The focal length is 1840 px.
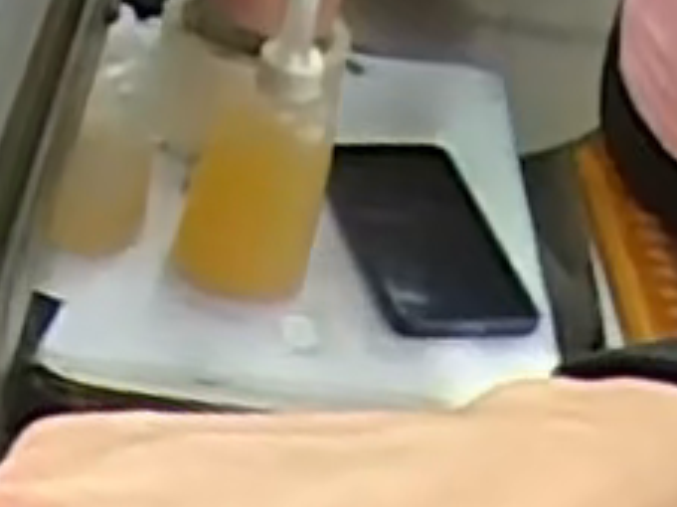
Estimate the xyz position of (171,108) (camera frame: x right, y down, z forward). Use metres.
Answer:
(-0.086, -0.075, 0.949)

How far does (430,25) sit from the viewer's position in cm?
235.8

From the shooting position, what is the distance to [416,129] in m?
1.027

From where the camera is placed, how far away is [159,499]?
26.1cm

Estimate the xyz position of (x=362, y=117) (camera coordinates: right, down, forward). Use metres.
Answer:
(0.013, -0.074, 1.011)

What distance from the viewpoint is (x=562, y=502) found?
27.5 centimetres

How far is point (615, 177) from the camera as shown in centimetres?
101.1

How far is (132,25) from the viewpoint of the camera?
3.315 feet

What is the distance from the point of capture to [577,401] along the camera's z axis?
0.993 feet

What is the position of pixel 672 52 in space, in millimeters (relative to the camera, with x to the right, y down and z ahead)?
(170, -103, 942)

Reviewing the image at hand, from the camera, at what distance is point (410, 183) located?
3.311 ft

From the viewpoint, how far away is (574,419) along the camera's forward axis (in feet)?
0.968

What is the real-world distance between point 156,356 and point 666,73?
1.010 ft

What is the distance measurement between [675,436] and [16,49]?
0.831 feet
